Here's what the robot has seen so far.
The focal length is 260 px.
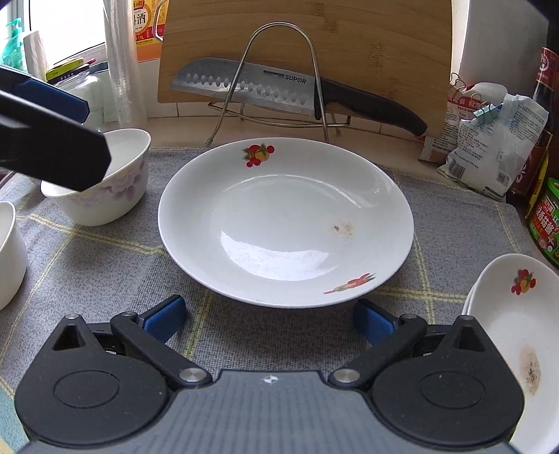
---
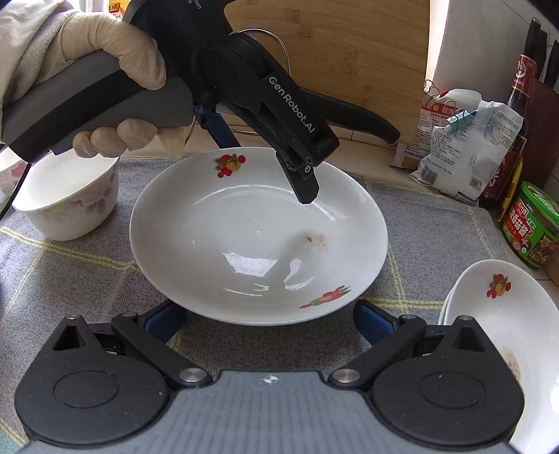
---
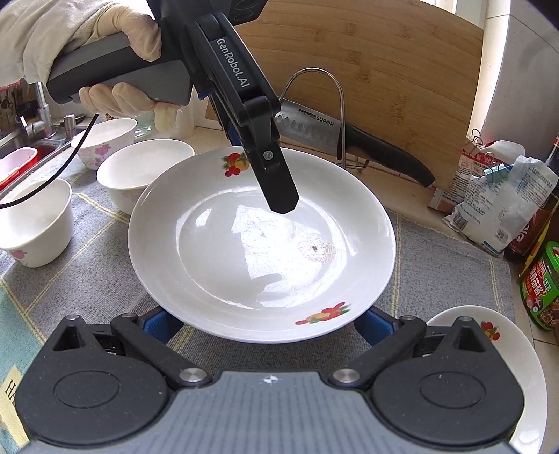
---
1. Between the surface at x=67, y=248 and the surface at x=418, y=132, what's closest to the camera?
the surface at x=67, y=248
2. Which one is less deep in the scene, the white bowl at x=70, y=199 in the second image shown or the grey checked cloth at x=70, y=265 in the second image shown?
the white bowl
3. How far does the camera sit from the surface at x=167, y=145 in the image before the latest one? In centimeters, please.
15.3 centimeters
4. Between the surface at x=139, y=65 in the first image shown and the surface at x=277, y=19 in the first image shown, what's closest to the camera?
the surface at x=277, y=19 in the first image shown
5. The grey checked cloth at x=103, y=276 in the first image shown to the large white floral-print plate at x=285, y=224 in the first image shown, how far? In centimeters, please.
14.3 centimeters
